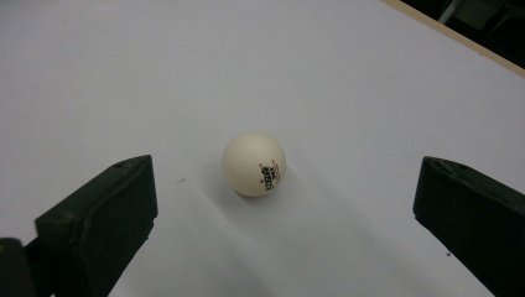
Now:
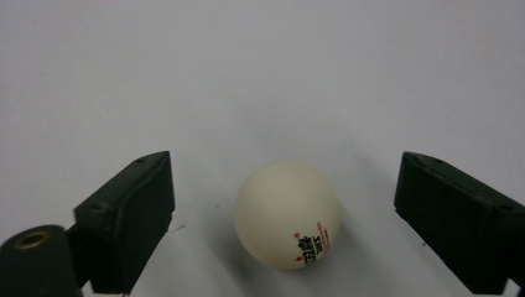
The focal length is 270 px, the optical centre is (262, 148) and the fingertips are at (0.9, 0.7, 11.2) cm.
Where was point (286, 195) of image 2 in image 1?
[254, 145]
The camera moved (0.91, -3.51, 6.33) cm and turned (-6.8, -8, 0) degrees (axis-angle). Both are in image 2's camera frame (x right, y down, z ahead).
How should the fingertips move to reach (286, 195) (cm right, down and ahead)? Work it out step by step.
Match in image 1: (254, 145)
Lens distortion: small
With the camera's turn undone = (254, 145) rotated by (6.8, 8, 0) degrees = (292, 113)
Shift in y = 113 - 195 = -82 px
Pixels from centre = 113 - 148 = -35 px
Depth = (focal length * move down - pixels from centre * move ahead) / shift = (270 * (-3.51) - (-35) * 6.33) / (-82) = (-947.7 - (-221.55)) / (-82) = -726.15 / (-82) = 8.9 cm
Right of the camera = (x - centre x) * depth / focal length = (286 - 262) * 8.9 / 270 = 0.8 cm
Down from the camera = (y - centre y) * depth / focal length = (195 - 148) * 8.9 / 270 = 1.5 cm
Offset = (right, down, depth) - fingertips = (0.8, 1.5, 8.9) - (0.9, 0.7, 11.2) = (-0.1, 0.8, -2.3) cm
Is that point where the fingertips would close? maybe
